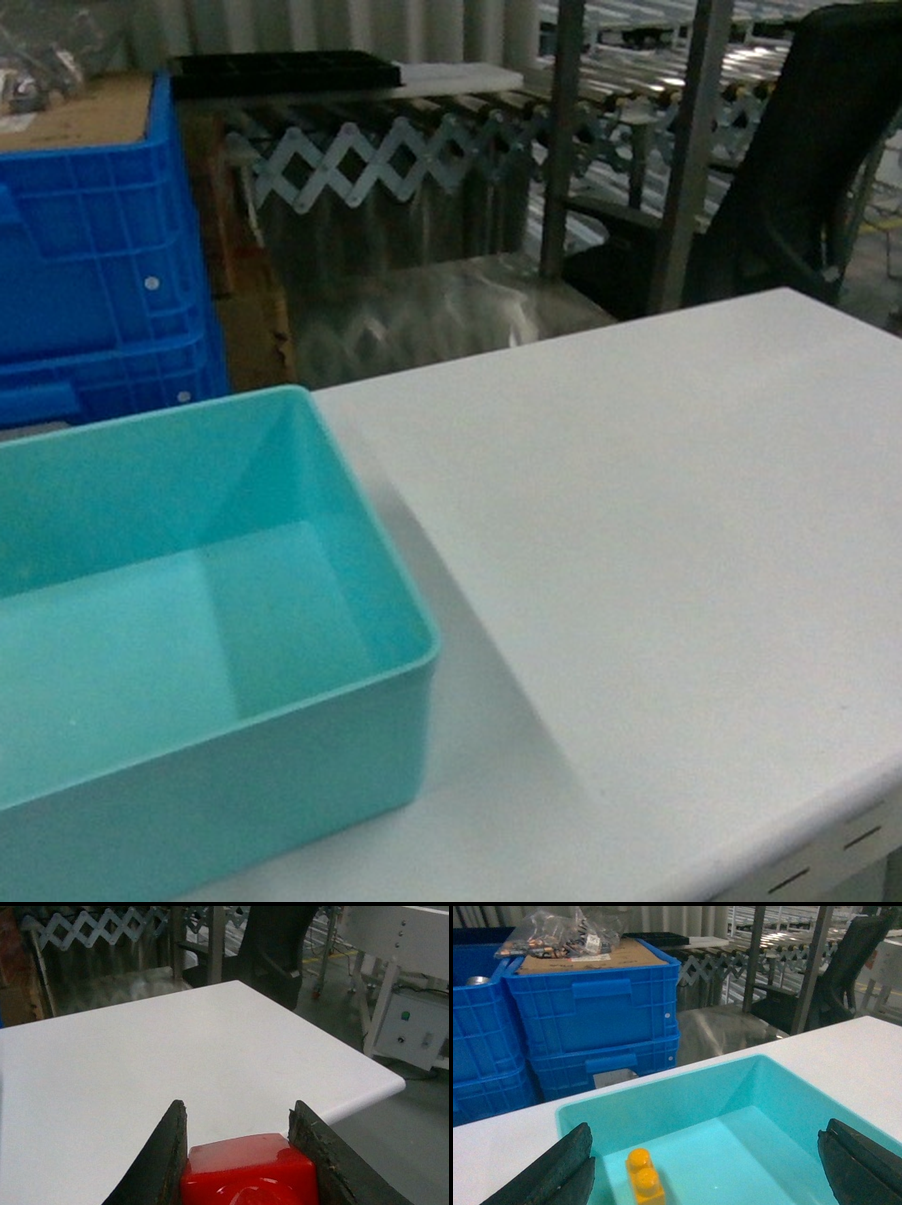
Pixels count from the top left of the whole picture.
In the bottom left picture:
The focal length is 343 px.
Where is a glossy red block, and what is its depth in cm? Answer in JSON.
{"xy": [248, 1178], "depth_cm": 7.4}
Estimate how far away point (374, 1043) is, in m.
1.871
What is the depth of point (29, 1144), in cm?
43.4
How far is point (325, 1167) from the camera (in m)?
0.074
